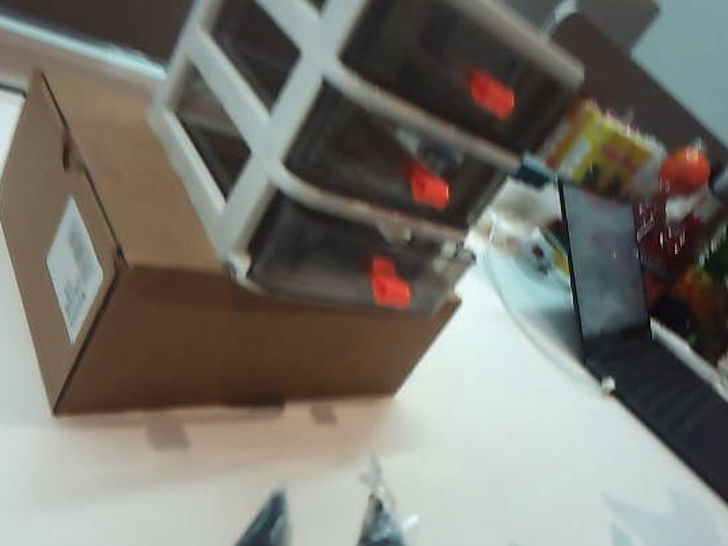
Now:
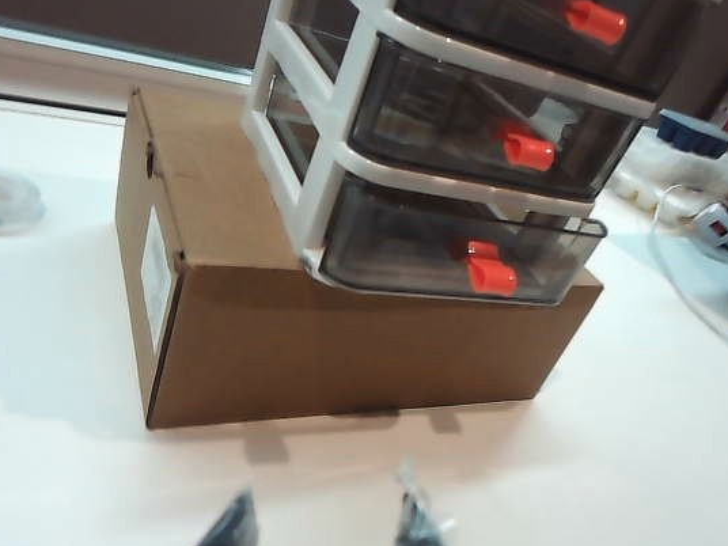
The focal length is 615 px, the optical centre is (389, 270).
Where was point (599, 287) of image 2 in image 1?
[457, 302]
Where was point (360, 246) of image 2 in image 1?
[284, 257]
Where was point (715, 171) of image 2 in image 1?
[538, 203]
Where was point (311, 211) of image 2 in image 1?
[239, 220]
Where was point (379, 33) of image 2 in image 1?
[324, 80]
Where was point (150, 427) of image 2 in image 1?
[56, 414]
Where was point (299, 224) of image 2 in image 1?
[224, 231]
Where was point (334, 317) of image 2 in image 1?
[245, 316]
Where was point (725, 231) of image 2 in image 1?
[542, 255]
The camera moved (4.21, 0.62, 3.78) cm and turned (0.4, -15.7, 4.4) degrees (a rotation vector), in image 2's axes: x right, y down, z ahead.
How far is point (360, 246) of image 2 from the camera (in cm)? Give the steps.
Match in image 1: (284, 257)
Lens distortion: small
Corrected for the turn = (284, 257) rotated by (-0.4, 15.7, -4.4) degrees = (453, 263)
Disparity in x = 453 - 360 = 93 px
Pixels from centre = 453 - 389 = 64 px
Depth = (focal length * move right - pixels from centre * move ahead) / disparity = (615 * 4.21 - 64 * 3.78) / 93 = (2589.15 - 241.92) / 93 = 2347.23 / 93 = 25.2 cm
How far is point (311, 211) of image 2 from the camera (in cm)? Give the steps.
Match in image 1: (239, 220)
Lens distortion: small
Corrected for the turn = (239, 220) rotated by (-0.4, 15.7, -4.4) degrees = (407, 231)
Disparity in x = 407 - 311 = 96 px
Pixels from centre = 407 - 389 = 18 px
Depth = (focal length * move right - pixels from centre * move ahead) / disparity = (615 * 4.21 - 18 * 3.78) / 96 = (2589.15 - 68.04) / 96 = 2521.11 / 96 = 26.3 cm
